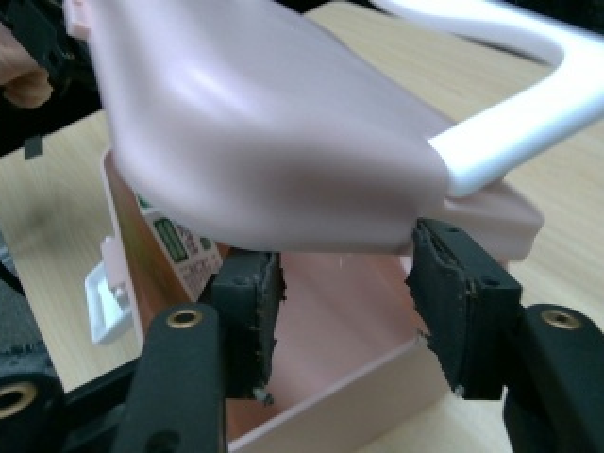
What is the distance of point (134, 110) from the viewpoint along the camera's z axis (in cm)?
9.3

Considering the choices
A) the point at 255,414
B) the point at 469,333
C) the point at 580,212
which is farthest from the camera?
the point at 580,212

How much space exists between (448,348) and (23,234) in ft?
1.50

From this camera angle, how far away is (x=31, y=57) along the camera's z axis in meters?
0.29

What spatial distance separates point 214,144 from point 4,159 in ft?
1.83

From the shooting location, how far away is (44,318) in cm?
34.5

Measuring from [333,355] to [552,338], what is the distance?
0.779ft

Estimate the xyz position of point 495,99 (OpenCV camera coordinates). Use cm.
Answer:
(22.0, -14.5, 45.9)

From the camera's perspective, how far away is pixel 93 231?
40.7 cm

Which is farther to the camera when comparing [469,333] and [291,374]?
[291,374]

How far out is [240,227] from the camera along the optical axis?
3.48 inches

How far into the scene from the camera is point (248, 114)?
0.268 feet

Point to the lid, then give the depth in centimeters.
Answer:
(270, 142), 8.2 centimeters

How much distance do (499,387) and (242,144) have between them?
6.7 centimetres

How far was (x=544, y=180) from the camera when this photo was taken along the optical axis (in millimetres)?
369

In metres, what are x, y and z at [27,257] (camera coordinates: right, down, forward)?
(-0.262, 0.030, 0.394)

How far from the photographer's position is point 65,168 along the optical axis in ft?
1.58

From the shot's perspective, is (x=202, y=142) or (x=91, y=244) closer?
(x=202, y=142)
